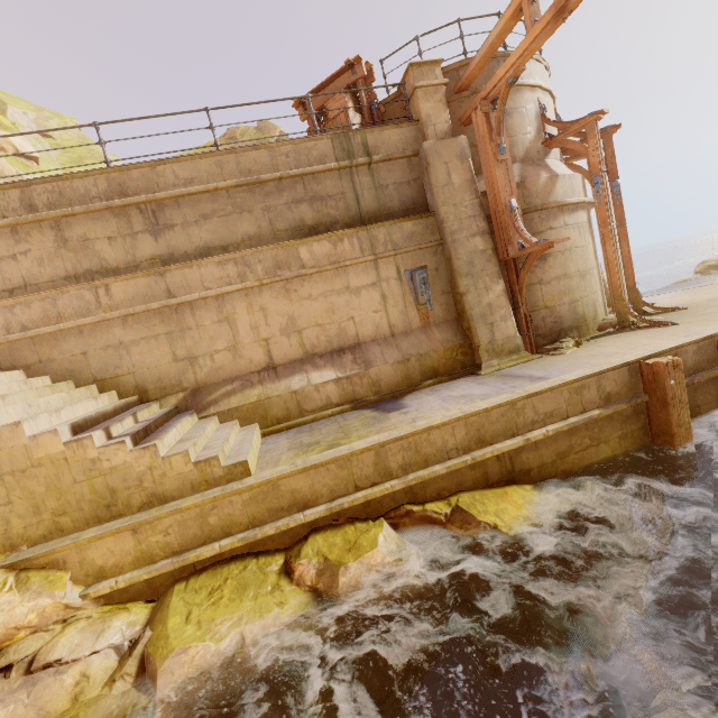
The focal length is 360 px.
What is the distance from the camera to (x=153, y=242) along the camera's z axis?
24.0ft

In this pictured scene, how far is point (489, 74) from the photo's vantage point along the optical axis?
8453mm

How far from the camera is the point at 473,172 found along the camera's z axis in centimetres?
823

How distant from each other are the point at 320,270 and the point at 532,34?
5.47 metres

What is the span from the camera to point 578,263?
29.2 feet

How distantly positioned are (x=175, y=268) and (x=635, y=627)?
29.7ft

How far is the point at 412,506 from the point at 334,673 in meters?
2.22

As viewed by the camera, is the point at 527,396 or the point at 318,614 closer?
the point at 318,614

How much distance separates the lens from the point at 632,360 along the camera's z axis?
621cm

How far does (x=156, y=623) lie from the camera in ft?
14.5

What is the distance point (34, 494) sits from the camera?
466cm

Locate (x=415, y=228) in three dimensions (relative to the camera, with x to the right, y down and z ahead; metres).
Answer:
(1.30, -2.99, 8.23)

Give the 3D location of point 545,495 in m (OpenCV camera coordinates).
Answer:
(3.01, 2.20, 5.78)

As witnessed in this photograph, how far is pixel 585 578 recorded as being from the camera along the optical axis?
5047mm

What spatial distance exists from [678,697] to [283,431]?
634cm

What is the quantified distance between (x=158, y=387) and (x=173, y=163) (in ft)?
15.0

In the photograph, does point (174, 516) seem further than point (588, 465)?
No

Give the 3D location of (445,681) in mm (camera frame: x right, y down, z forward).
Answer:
(1008, 3741, 4164)

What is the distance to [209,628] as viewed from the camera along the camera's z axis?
429 cm

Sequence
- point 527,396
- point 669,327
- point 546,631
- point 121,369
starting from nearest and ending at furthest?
point 546,631, point 527,396, point 121,369, point 669,327

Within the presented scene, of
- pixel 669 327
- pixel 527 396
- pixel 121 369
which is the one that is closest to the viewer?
pixel 527 396

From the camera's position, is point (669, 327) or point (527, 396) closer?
point (527, 396)

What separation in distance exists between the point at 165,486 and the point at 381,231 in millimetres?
6421
